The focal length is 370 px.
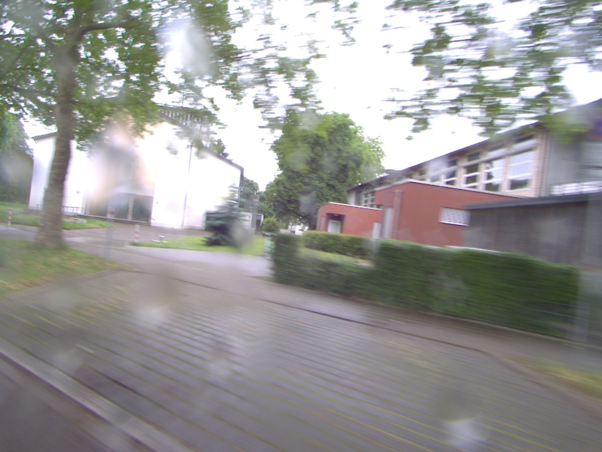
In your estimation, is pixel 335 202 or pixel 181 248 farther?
pixel 335 202

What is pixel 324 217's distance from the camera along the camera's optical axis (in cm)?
3488

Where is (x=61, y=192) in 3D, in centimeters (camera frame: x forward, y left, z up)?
(1045, 690, 93)

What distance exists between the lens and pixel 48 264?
8326 mm

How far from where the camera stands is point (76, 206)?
143 ft

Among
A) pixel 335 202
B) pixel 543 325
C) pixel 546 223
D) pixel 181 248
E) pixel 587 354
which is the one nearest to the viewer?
pixel 587 354

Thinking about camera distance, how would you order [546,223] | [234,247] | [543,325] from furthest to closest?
1. [234,247]
2. [546,223]
3. [543,325]

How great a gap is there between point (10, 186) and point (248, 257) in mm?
53095

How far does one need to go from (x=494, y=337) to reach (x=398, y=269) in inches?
98.0

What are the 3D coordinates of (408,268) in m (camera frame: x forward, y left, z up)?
(8.80, -2.51, -0.96)

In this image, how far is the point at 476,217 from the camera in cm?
1262

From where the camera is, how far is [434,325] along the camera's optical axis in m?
7.27

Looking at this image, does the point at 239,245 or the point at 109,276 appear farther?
the point at 239,245

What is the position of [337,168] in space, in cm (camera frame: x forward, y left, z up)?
(3983, -387, 585)

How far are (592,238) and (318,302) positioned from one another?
20.8 feet

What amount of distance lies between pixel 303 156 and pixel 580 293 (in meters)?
6.58

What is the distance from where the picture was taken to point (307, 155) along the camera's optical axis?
32.0 ft

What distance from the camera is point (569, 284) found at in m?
7.41

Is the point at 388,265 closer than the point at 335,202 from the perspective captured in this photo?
Yes

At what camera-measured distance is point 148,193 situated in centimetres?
4538

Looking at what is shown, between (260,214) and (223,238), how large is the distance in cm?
5805

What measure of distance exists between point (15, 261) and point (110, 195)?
40.7 m

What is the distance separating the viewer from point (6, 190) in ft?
167
